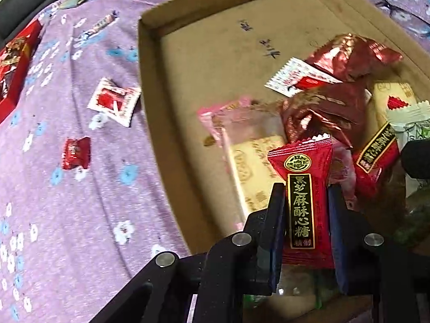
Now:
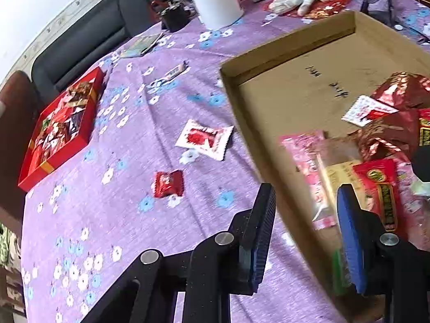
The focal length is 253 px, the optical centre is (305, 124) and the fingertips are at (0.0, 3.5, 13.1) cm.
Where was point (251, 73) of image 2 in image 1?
[175, 24]
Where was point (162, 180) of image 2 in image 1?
[70, 149]
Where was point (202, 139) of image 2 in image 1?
[111, 101]
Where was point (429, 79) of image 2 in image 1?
[382, 46]
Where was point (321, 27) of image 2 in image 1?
out of view
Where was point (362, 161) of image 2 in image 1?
[287, 139]
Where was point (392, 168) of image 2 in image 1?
[327, 150]
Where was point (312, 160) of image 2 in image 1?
[217, 134]
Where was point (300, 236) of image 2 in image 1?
[199, 223]
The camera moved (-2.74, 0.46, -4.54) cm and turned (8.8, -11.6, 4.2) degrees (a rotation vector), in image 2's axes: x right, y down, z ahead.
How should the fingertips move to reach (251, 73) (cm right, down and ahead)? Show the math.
Match in image 1: (175, 24)
Lens distortion: too large to triangulate
Depth by eye ≈ 32.0 cm
Right of the camera ≈ -7.0 cm
Down from the camera ≈ -6.7 cm
Offset = (right, down, depth) - fingertips = (-7.0, -6.7, 32.0) - (0.0, 3.5, 13.1) = (-7.0, -10.2, 18.9) cm
Would closing now pinch that exact spot? no
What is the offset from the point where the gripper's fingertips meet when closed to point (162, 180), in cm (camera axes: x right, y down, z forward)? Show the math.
Match in image 1: (70, 149)
Lens distortion: too large to triangulate
Depth by eye ≈ 24.0 cm
Right of the camera ≈ -15.6 cm
Down from the camera ≈ 6.1 cm
Offset = (right, down, depth) - fingertips = (-15.6, 6.1, 24.0) - (0.0, 3.5, 13.1) = (-15.6, 2.6, 10.9) cm
Would closing now pinch that exact spot? no
